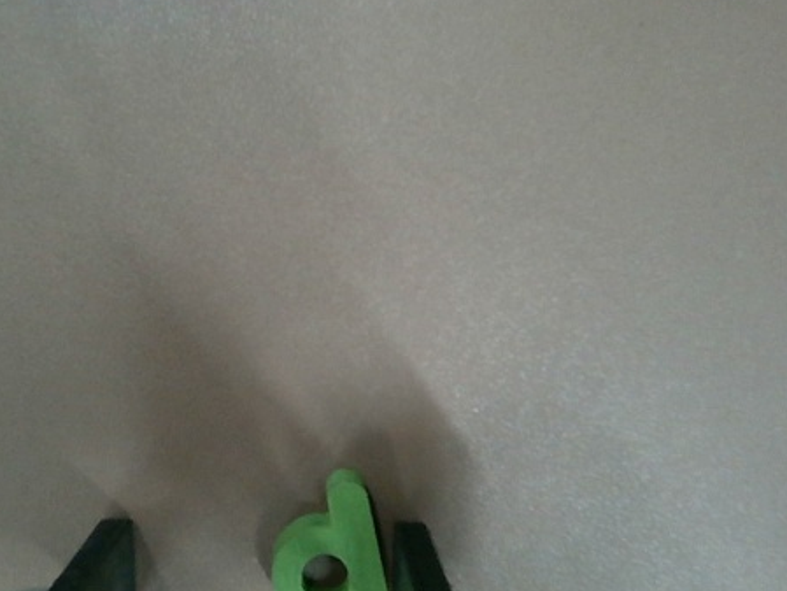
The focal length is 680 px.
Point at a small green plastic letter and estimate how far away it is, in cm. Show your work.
Pixel: (339, 534)
Edges: (274, 562), (377, 541)
Size in the image = sqrt((377 - 274)^2 + (562 - 541)^2) = 105 px
Physical size ≈ 2.3 cm
Depth = focal length * physical size / size in the image = 680 * 2.3 / 105 = 14.9 cm
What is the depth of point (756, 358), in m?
0.143
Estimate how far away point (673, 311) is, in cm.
14.2
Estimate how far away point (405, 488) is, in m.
0.149
